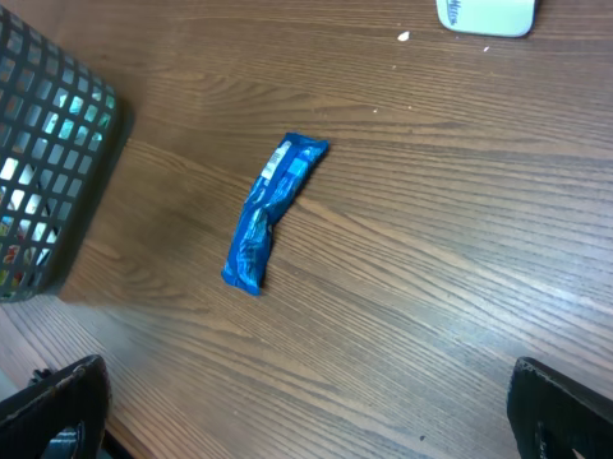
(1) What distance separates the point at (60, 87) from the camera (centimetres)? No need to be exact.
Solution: 52 centimetres
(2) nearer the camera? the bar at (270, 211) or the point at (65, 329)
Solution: the bar at (270, 211)
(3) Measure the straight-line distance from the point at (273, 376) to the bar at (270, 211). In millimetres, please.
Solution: 177 millimetres
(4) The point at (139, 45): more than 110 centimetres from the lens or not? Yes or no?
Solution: no
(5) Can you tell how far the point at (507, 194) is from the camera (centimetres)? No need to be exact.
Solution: 37 centimetres
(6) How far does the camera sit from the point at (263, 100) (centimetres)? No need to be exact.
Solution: 53 centimetres
